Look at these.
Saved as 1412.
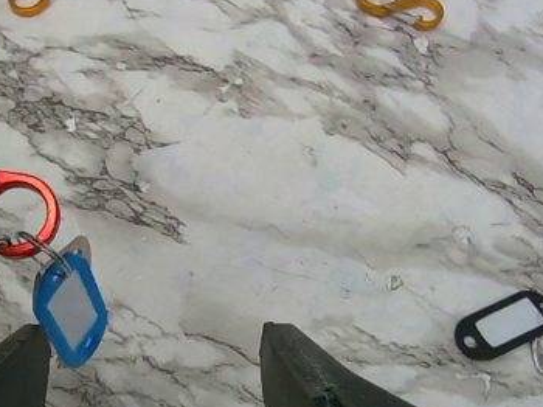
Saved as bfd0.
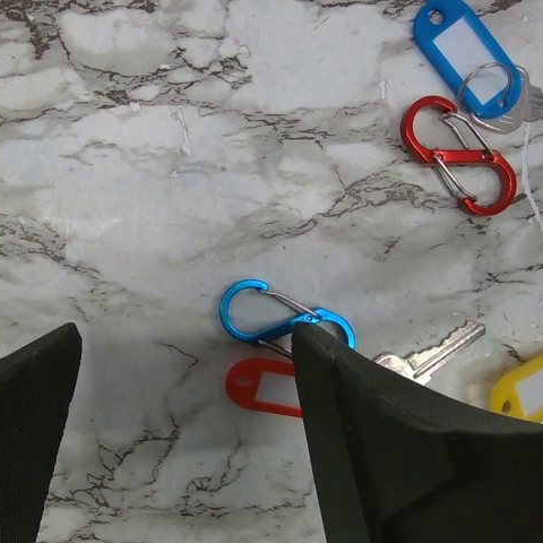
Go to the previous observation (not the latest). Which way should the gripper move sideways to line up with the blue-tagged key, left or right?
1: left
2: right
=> 1
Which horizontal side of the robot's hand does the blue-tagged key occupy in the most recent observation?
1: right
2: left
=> 1
